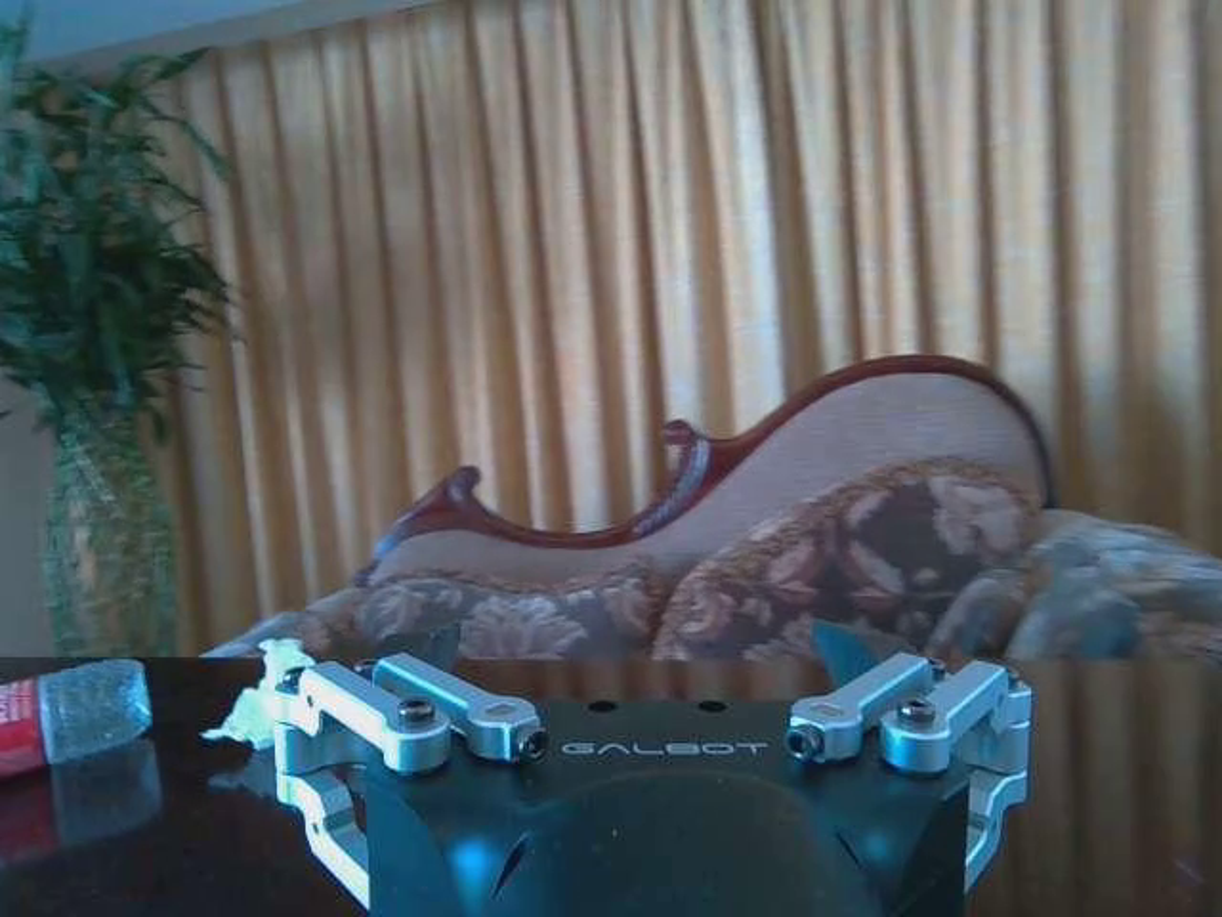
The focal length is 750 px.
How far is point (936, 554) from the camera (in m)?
1.392
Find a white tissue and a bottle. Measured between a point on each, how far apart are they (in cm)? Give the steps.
White tissue: at (249, 725), depth: about 52.4 cm
Bottle: at (79, 711), depth: about 51.6 cm
Offset across the image: about 11.6 cm
Depth offset = 52.4 - 51.6 = 0.8 cm
Straight-line distance = sqrt(offset across the image^2 + depth offset^2) = sqrt(11.6^2 + 0.8^2) = 11.6 cm
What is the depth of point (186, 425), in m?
2.703
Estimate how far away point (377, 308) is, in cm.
252.6
